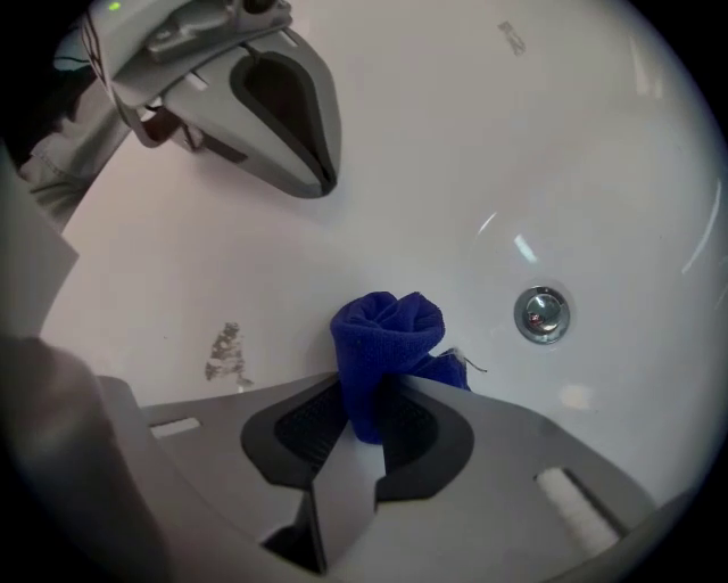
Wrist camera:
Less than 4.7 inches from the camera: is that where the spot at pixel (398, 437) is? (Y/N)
Y
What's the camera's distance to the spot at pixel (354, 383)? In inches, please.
Approx. 3.4 inches
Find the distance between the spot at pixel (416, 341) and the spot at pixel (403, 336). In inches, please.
Approx. 0.3 inches
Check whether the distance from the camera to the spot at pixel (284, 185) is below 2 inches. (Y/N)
N
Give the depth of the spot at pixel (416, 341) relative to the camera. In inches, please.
Approx. 3.5 inches
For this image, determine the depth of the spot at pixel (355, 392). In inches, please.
Approx. 3.4 inches
